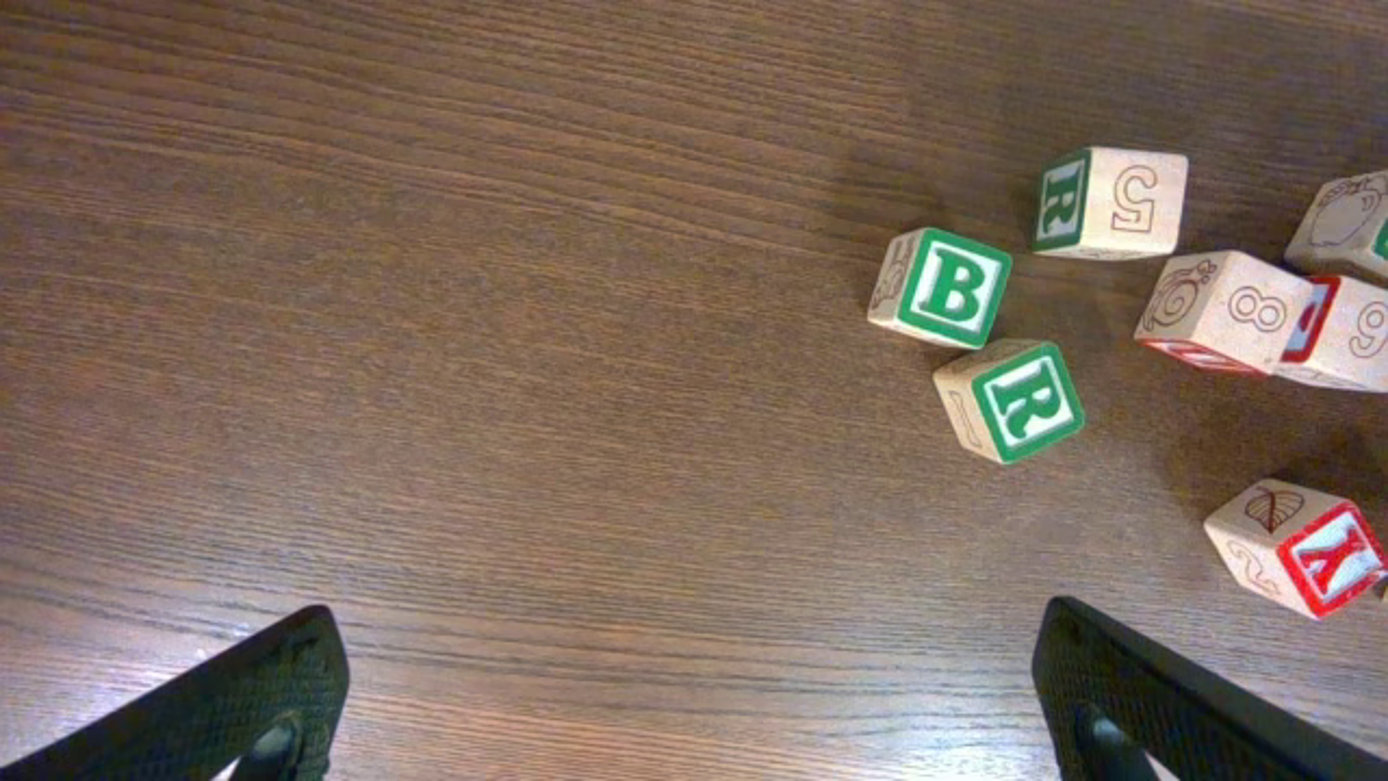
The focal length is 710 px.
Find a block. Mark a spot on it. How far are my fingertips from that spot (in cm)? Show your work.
Where the fingertips would meet: pixel (690, 642), depth ≈ 9.5 cm
Block: pixel (1111, 187), depth ≈ 21.1 cm
Forward = object depth - fingertip depth = 21.1 - 9.5 = 11.6 cm
Right of the fingertips ≈ 12.6 cm
Down from the fingertips ≈ -9.6 cm
Distance = sqrt(forward^2 + right^2 + down^2) = sqrt(11.6^2 + 12.6^2 + (-9.6)^2) = 19.6 cm
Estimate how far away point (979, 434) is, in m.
0.23
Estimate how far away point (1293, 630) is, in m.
0.26
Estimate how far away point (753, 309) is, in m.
0.24
